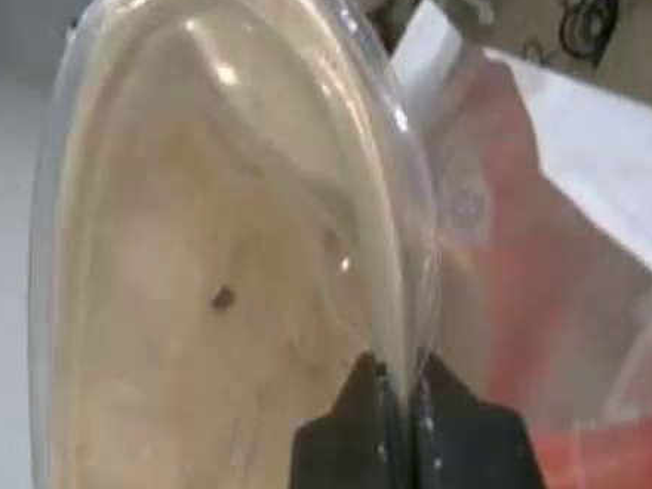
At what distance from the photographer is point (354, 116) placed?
14.4cm

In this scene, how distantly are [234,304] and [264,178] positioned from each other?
27 mm

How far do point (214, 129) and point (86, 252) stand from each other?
1.66 inches

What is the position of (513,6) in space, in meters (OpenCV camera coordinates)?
(0.682, -0.643, 2.677)

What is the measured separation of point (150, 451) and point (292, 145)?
0.073 m

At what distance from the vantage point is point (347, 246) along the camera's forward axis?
15.6cm

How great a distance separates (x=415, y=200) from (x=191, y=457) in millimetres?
81

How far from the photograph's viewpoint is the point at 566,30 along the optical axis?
2318 mm

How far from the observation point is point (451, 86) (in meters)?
0.408

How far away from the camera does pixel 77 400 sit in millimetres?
185

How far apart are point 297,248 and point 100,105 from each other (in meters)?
0.053

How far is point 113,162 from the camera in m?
0.176

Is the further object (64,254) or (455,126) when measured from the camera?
(455,126)

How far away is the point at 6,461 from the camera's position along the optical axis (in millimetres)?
3172

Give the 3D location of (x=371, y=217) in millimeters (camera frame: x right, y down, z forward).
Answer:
(9, -4, 141)

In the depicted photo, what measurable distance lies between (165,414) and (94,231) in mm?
39

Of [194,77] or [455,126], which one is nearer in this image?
[194,77]

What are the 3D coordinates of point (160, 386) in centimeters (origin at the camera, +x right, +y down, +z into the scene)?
(-4.3, 2.8, 18.4)

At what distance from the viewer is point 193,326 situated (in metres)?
0.182

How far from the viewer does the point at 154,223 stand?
179 millimetres
